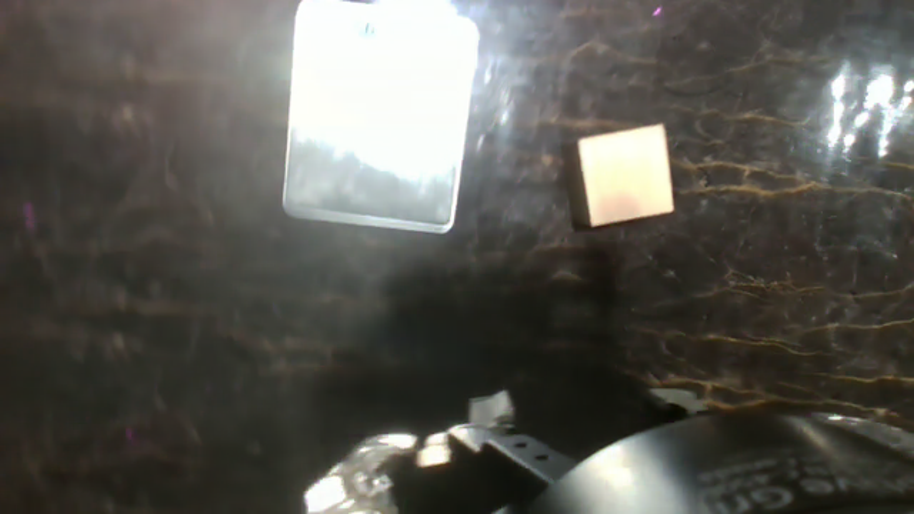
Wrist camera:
Question: gripper aperture needed for the block? [inches] Reply in plain English.
Answer: To fit around the block, the fingers should spread 2 inches.

Question: Where along the depth axis is the block, counting from the camera? [inches] Reply in plain English.
Answer: In camera coordinates, the block has a depth of 14 inches.

